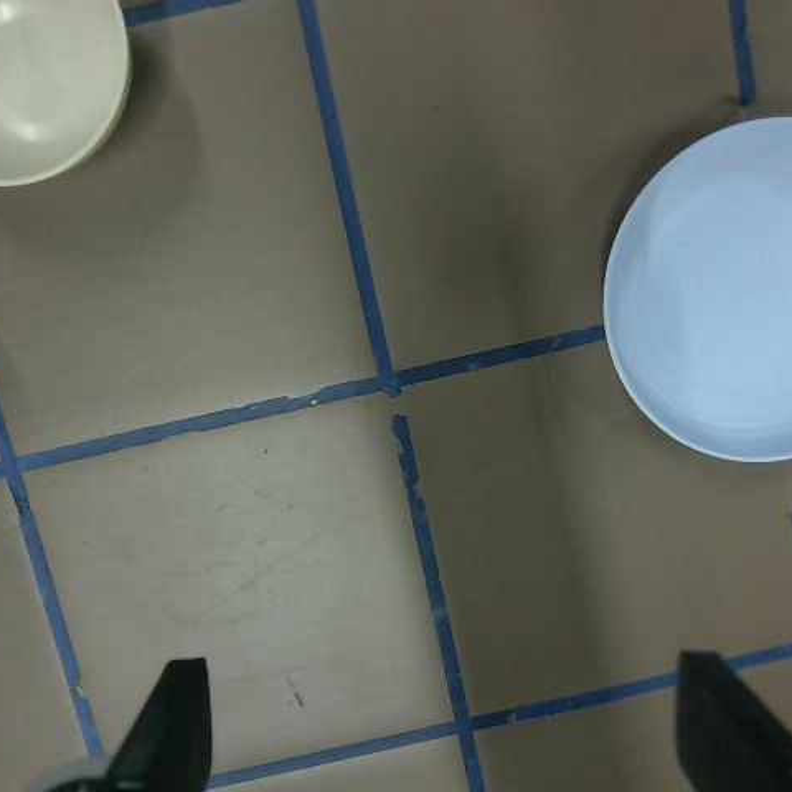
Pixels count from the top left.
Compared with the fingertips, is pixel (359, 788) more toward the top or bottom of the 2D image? Pixel (359, 788) is nearer the bottom of the 2D image than the fingertips.
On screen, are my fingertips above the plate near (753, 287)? No.
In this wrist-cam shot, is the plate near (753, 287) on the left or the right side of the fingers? From what I can see, right.
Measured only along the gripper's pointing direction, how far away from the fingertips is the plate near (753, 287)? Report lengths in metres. 0.323 metres more.
